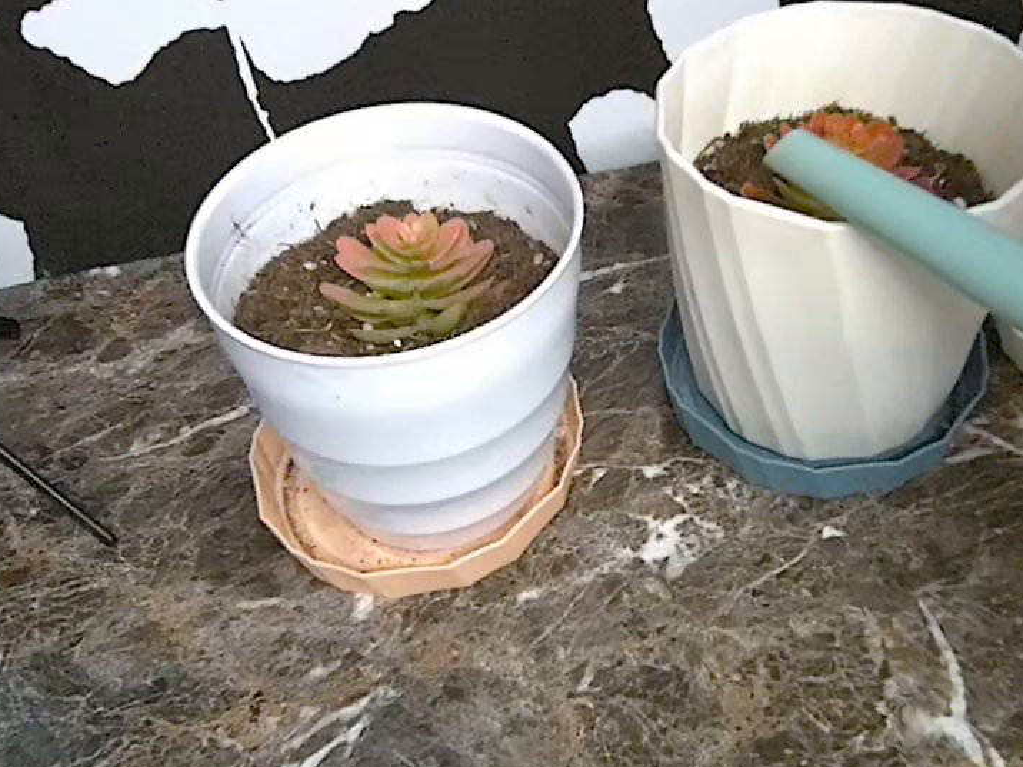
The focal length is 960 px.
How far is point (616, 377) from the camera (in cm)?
43.3
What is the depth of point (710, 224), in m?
0.312
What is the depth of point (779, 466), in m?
0.375
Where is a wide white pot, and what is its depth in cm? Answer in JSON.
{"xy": [415, 434], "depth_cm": 30.3}
